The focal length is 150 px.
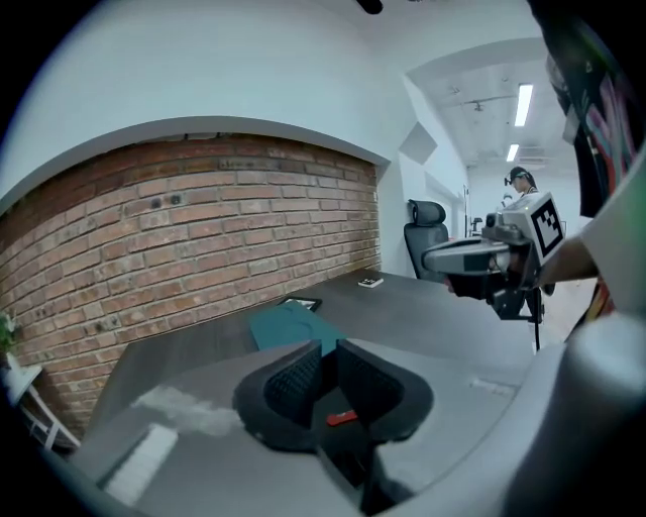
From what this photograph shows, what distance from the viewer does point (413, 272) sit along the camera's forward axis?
898mm

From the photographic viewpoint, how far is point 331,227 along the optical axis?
76.6 cm

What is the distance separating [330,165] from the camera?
714 millimetres

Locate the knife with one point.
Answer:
[341,416]

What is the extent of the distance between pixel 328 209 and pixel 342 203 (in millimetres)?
108

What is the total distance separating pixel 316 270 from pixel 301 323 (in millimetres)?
418

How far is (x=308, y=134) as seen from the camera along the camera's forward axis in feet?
1.686

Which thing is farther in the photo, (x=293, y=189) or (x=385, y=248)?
(x=385, y=248)

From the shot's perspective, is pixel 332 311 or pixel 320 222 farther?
pixel 320 222

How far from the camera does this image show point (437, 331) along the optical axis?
1.067 feet

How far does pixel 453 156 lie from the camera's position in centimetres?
209.0

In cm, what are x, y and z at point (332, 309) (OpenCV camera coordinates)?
(2.0, 15.8, 50.9)

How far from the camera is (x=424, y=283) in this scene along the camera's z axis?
0.615m

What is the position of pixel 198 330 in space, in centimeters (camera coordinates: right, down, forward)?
(-44.1, 23.1, 40.7)

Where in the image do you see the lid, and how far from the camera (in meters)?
[285,326], 0.329 meters

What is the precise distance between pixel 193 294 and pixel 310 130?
0.758 meters

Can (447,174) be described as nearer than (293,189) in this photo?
No

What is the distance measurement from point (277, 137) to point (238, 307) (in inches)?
28.77

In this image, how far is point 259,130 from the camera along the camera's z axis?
433 mm
